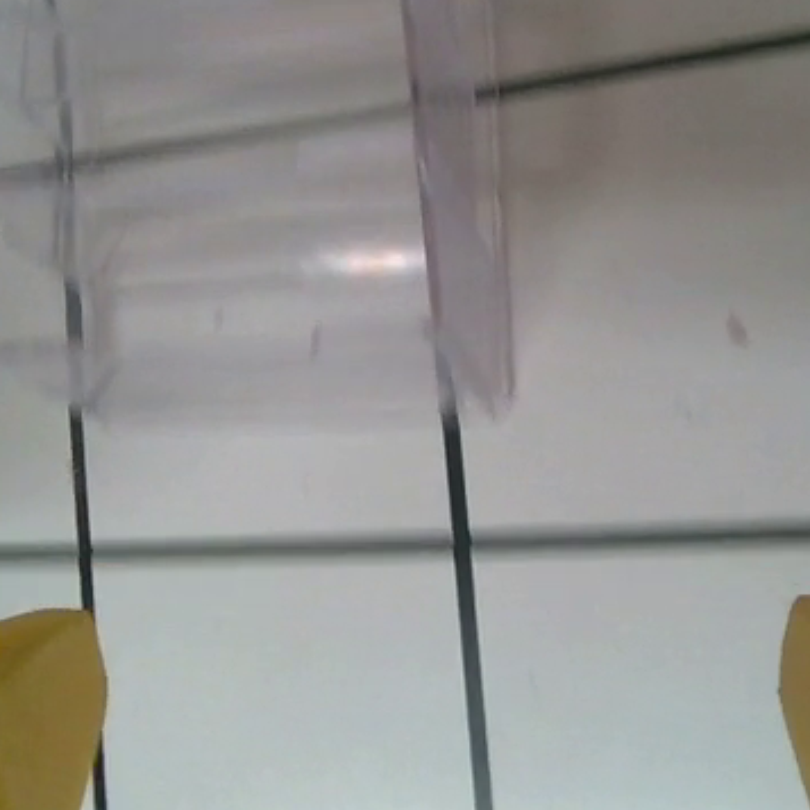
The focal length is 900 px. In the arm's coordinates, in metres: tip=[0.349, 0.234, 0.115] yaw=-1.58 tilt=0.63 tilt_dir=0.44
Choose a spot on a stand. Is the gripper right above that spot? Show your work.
Stand: at (216, 157)
Going straight down, the gripper lands at: (583, 525)
Gap right in the image ≈ -0.086 m
Gap up in the image ≈ 0.088 m
Image right, in the arm's axes = (cos(yaw), sin(yaw)) = (cos(-1.58), sin(-1.58)) = (-0.009, -1.000)
Image up, in the arm's axes = (-sin(yaw), cos(yaw)) = (1.000, -0.009)
Move = gap right * image right + gap up * image up = -0.086 * (-0.009, -1.000) + 0.088 * (1.000, -0.009) = (0.089, 0.085) m
Target = tip + move = (0.349, 0.234) + (0.089, 0.085) = (0.438, 0.319) m
Distance to move = sqrt(0.089^2 + 0.085^2) = 0.123 m
Lined up (within 0.02 m)? 0.123 >= 0.02, so no
